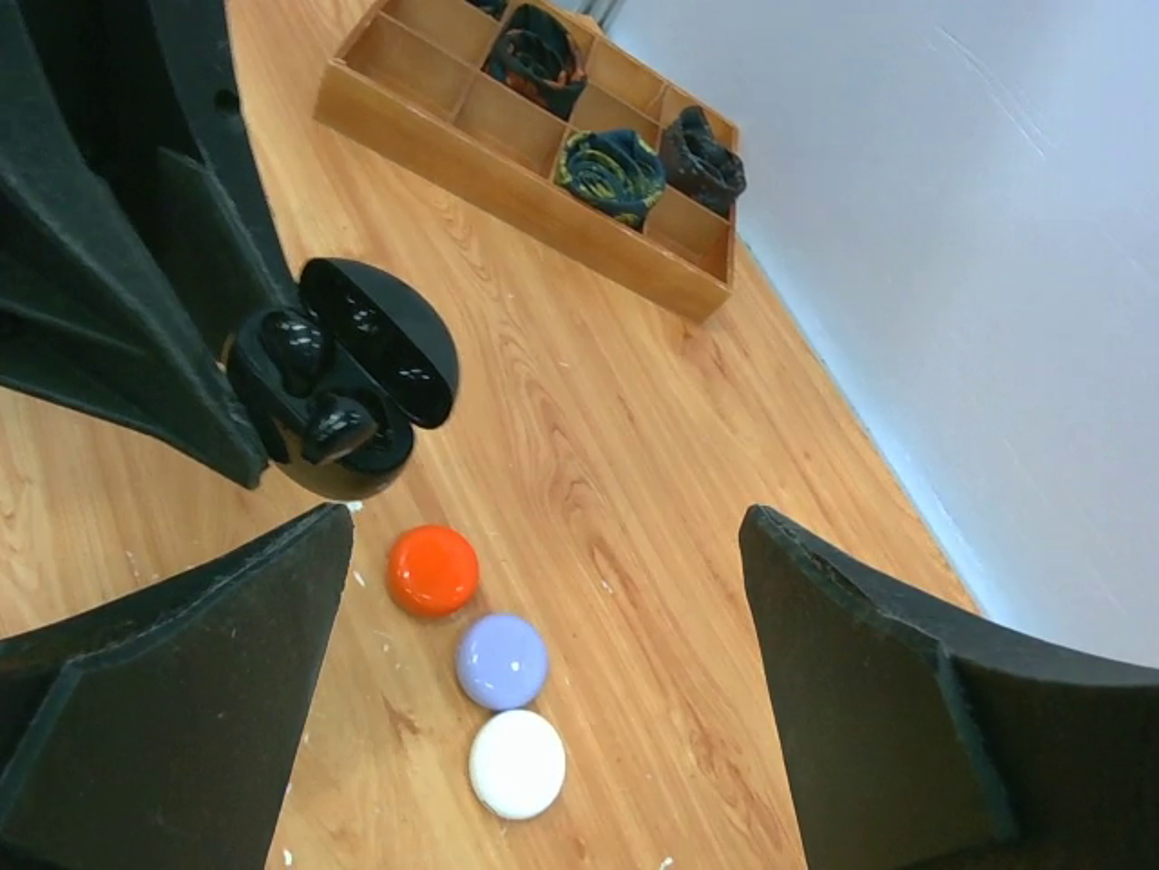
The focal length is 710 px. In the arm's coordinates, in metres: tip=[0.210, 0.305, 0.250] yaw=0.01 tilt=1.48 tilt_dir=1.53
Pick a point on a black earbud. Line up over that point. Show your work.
Black earbud: at (296, 343)
Going straight down, the gripper lands at: (307, 730)
Offset right in the picture: about -0.057 m
Offset up in the picture: about 0.033 m
Picture right, in the arm's axes = (cos(yaw), sin(yaw)) = (cos(0.01), sin(0.01)) = (1.000, 0.010)
Picture up, in the arm's axes = (-sin(yaw), cos(yaw)) = (-0.010, 1.000)
Move = offset right * picture right + offset up * picture up = -0.057 * (1.000, 0.010) + 0.033 * (-0.010, 1.000) = (-0.057, 0.032) m
New position = tip + move = (0.210, 0.305) + (-0.057, 0.032) = (0.153, 0.337) m
Length of the move = sqrt((-0.057)^2 + 0.032^2) = 0.065 m
Already lined up (within 0.02 m)? 0.065 >= 0.02, so no
